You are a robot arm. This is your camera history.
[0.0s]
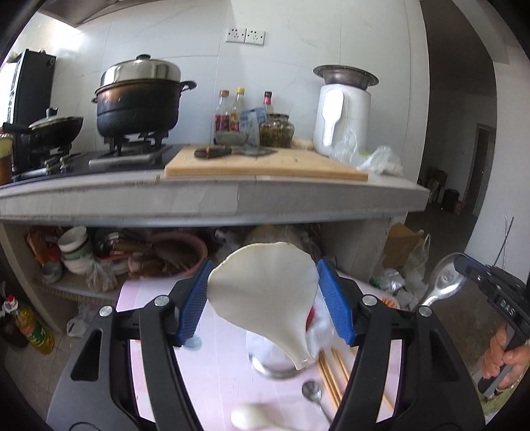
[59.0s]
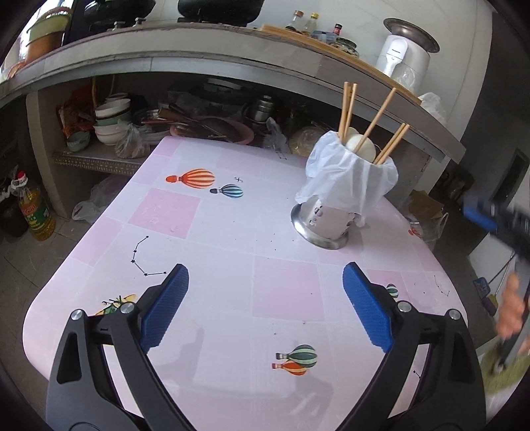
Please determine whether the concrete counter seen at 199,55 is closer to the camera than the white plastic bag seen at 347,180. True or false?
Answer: false
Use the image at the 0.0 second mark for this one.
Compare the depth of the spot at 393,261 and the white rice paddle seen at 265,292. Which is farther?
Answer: the spot at 393,261
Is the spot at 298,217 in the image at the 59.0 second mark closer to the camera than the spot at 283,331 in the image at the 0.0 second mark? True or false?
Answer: false
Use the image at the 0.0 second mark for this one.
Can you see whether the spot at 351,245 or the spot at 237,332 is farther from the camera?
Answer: the spot at 351,245
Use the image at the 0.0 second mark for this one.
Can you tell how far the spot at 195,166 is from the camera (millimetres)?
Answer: approximately 336 millimeters
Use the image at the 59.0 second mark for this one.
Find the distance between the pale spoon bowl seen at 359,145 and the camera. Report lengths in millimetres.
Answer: approximately 264 millimeters
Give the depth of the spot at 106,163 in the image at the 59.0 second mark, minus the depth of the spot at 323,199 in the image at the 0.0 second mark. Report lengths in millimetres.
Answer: 116 millimeters
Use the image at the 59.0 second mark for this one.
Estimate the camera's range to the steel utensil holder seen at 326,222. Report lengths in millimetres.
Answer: approximately 316 millimeters
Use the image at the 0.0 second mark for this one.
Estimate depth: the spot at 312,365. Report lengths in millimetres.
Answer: approximately 310 millimeters
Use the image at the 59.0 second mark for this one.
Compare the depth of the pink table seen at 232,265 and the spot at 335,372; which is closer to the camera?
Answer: the spot at 335,372
